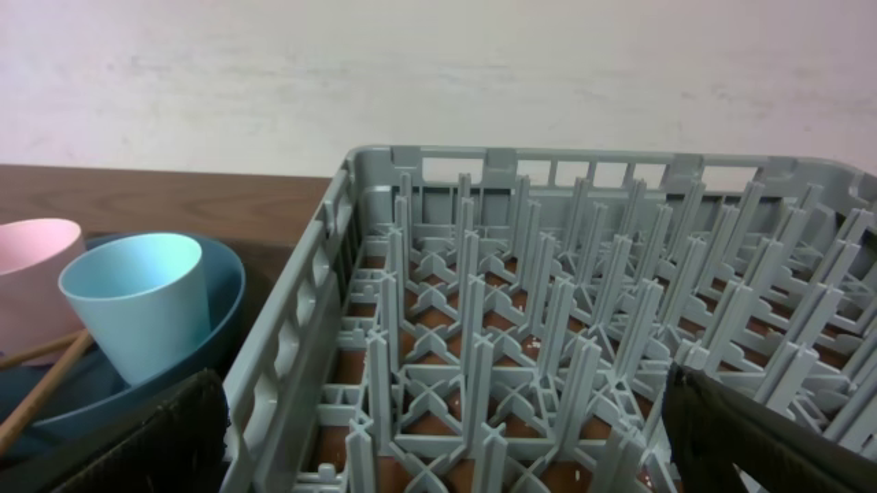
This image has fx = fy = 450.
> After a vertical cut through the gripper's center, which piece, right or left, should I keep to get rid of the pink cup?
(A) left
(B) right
B
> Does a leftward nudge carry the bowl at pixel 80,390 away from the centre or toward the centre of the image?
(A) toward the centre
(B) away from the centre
B
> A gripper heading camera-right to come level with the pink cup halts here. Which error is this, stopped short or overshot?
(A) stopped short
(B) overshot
B
